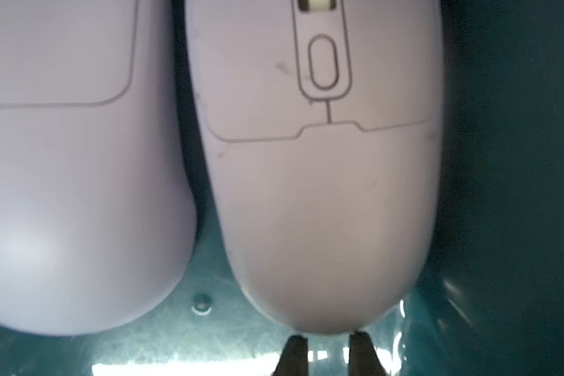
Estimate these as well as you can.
Prompt: Figure out the distance from the fingertips to the boxed mouse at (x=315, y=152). Give it in cm. No need to be exact.
Response: 6

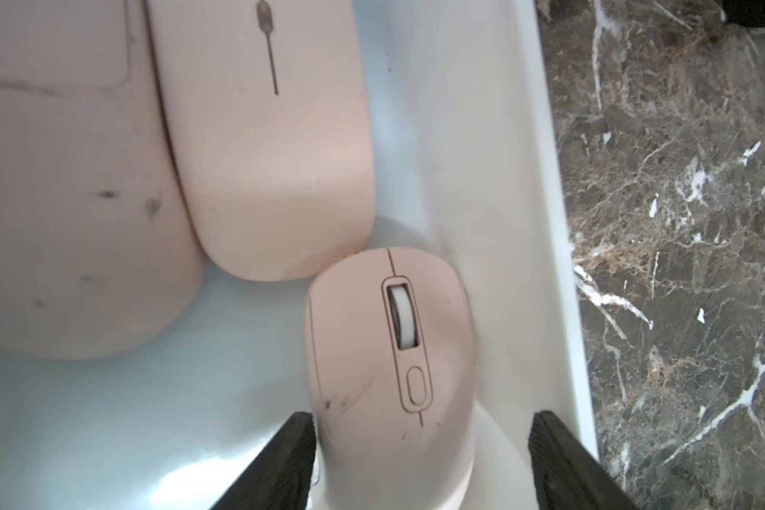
Prompt: Figure out the distance from the fingertips to the white storage box at (x=526, y=159). Give it in cm. No need to be exact.
Response: 8

